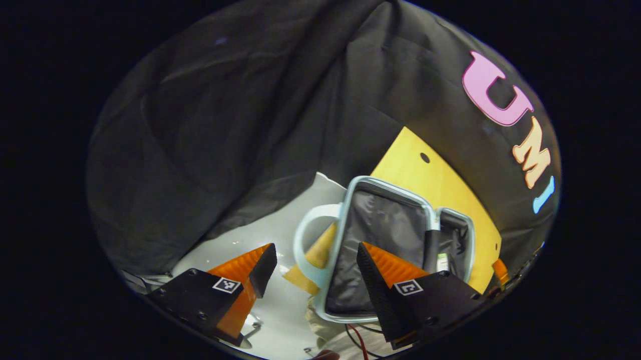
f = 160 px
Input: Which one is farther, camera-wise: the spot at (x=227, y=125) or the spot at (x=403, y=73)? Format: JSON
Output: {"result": "spot at (x=403, y=73)"}
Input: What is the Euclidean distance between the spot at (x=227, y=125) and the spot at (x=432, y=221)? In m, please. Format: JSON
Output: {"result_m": 0.548}
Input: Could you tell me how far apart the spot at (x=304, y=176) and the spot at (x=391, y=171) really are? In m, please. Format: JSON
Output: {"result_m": 0.574}
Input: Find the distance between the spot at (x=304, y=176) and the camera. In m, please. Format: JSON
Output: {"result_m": 0.921}
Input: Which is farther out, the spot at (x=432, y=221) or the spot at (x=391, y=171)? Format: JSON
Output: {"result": "spot at (x=391, y=171)"}
